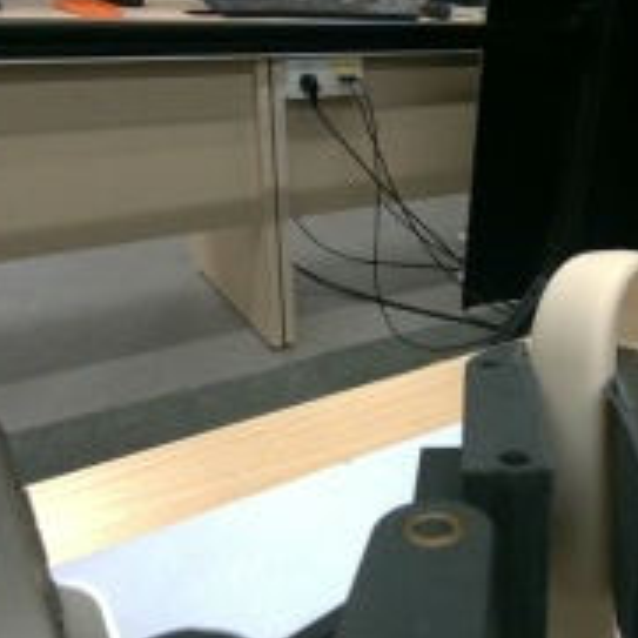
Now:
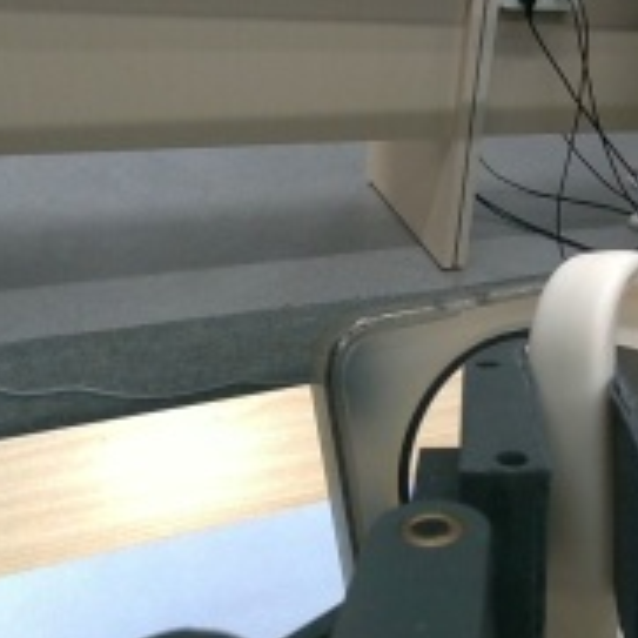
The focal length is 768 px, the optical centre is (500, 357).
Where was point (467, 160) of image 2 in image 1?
[279, 242]
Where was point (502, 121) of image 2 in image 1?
[307, 202]
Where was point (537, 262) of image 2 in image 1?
[370, 329]
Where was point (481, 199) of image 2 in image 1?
[308, 274]
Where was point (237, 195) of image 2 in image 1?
[60, 300]
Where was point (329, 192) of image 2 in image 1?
[157, 285]
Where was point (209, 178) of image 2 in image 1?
[29, 286]
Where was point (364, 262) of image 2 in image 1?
[194, 352]
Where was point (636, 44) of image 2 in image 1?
[425, 118]
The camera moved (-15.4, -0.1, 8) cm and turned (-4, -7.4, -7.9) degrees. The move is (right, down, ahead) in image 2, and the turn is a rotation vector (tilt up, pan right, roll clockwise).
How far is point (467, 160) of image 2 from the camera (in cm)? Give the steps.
In image 1: (279, 242)
Lens distortion: small
Corrected for the turn = (279, 242) rotated by (4, 7.4, 7.9) degrees = (402, 168)
Shift in x = 402 - 467 = -65 px
Pixels from centre = 402 - 500 = -98 px
Depth = (focal length × move right - pixels from centre × move ahead) / shift = (768 × (-15.4) - (-98) × 8) / (-65) = (-11827.2 - (-784)) / (-65) = -11043.2 / (-65) = 169.9 cm
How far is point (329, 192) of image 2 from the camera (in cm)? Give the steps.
In image 1: (157, 285)
Lens distortion: small
Corrected for the turn = (157, 285) rotated by (4, 7.4, 7.9) degrees = (283, 197)
Shift in x = 283 - 329 = -46 px
Pixels from centre = 283 - 500 = -217 px
Depth = (focal length × move right - pixels from centre × move ahead) / shift = (768 × (-15.4) - (-217) × 8) / (-46) = (-11827.2 - (-1736)) / (-46) = -10091.2 / (-46) = 219.4 cm
